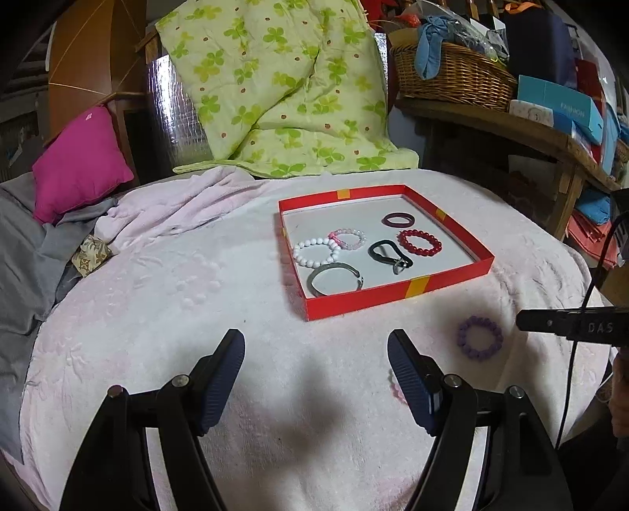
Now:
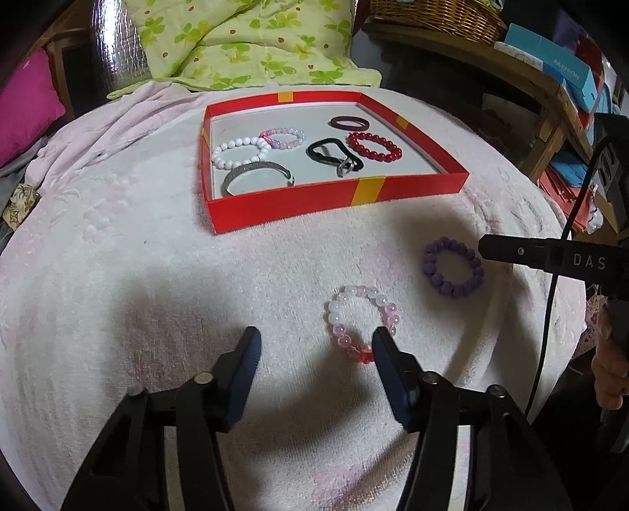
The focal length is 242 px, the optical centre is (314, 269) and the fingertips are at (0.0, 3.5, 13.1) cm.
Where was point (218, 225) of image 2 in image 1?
[311, 315]
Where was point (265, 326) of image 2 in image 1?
[349, 385]
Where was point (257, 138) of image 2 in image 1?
[328, 240]
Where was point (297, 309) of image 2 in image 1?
[371, 374]
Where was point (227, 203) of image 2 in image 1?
[319, 301]
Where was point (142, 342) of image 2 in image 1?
[252, 395]
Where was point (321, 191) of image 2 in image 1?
[384, 291]
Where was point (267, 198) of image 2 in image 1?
[347, 298]
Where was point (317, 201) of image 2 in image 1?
[381, 297]
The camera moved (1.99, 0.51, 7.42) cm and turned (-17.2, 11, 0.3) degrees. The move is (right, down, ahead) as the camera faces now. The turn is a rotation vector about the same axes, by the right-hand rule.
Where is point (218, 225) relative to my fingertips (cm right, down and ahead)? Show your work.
Match in image 1: (311, 315)
Lens distortion: too large to triangulate
Estimated depth ≈ 16.6 cm
Right of the camera ≈ -7.0 cm
Down from the camera ≈ -3.2 cm
Offset = (right, down, depth) - fingertips = (-7.0, -3.2, 16.6) - (0.0, 3.5, 13.1) = (-7.0, -6.7, 3.5) cm
Between the fingers? no
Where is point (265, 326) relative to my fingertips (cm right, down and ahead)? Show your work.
Match in image 1: (349, 385)
Lens distortion: too large to triangulate
Estimated depth ≈ 13.9 cm
Right of the camera ≈ -2.9 cm
Down from the camera ≈ 3.4 cm
Offset = (right, down, depth) - fingertips = (-2.9, 3.4, 13.9) - (0.0, 3.5, 13.1) = (-2.9, -0.1, 0.8) cm
Between the fingers? maybe
